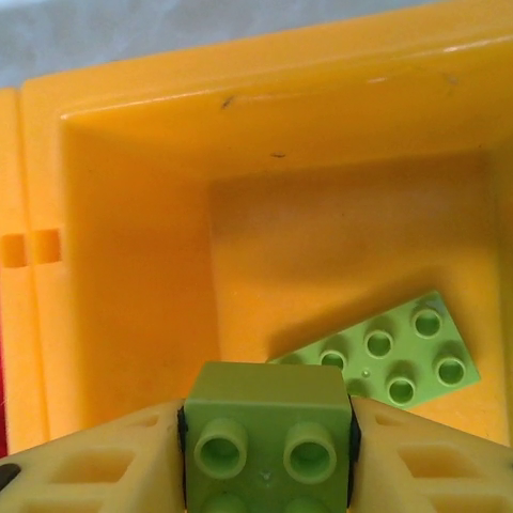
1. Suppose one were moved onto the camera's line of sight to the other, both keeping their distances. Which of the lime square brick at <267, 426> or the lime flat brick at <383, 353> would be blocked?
the lime flat brick
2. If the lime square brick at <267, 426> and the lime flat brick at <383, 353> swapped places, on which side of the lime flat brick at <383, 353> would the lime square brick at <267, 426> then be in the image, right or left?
right
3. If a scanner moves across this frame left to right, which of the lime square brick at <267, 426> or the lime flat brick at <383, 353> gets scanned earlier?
the lime square brick
